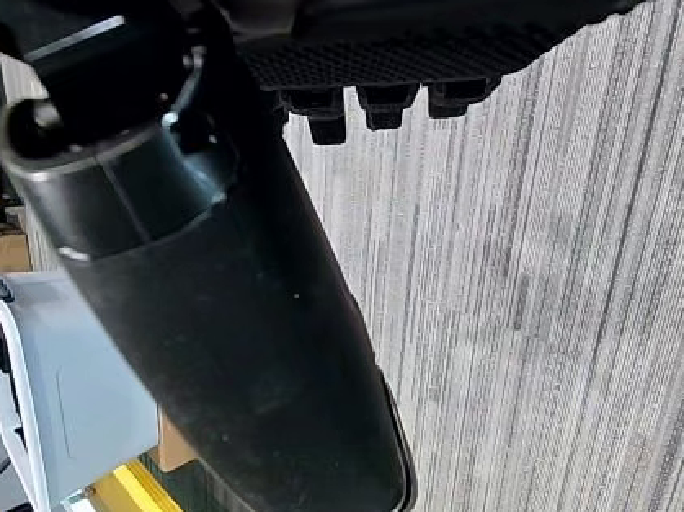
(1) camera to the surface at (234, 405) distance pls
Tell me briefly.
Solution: The surface at (234, 405) has a depth from the camera of 8 cm.
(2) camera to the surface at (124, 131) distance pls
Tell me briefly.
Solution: The surface at (124, 131) has a depth from the camera of 6 cm.
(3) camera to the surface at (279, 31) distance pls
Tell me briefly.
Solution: The surface at (279, 31) has a depth from the camera of 6 cm.
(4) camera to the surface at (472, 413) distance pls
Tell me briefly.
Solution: The surface at (472, 413) has a depth from the camera of 79 cm.
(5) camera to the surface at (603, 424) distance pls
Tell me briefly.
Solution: The surface at (603, 424) has a depth from the camera of 64 cm.
